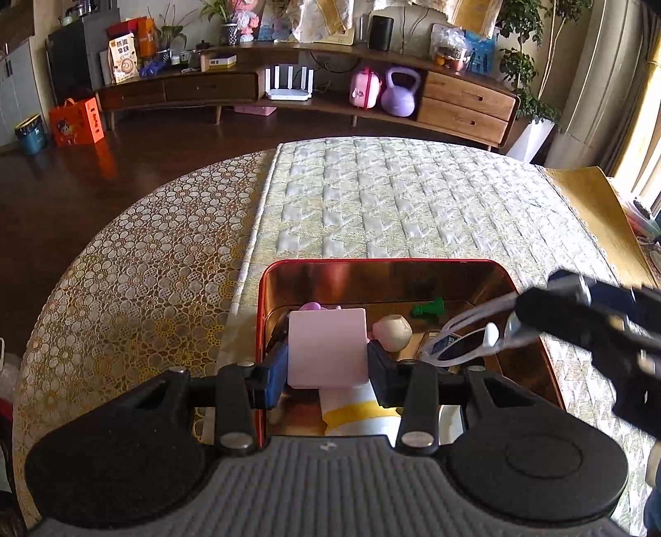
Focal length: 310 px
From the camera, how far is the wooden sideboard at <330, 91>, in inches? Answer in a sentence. From the lens, the wooden sideboard at <330, 91> is about 61.7 inches away.
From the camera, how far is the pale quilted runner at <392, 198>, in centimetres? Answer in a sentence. The pale quilted runner at <392, 198> has a depth from the camera of 36.2 centimetres.
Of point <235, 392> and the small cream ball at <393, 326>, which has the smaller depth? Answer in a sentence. Depth-wise, of point <235, 392> and the small cream ball at <393, 326>, the nearer is point <235, 392>.
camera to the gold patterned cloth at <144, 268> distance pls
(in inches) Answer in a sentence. The z-distance from the camera to the gold patterned cloth at <144, 268> is 10.5 inches.
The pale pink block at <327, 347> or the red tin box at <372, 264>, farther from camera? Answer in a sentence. Between the pale pink block at <327, 347> and the red tin box at <372, 264>, the object deeper in the scene is the red tin box.
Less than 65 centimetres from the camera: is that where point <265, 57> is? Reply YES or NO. NO
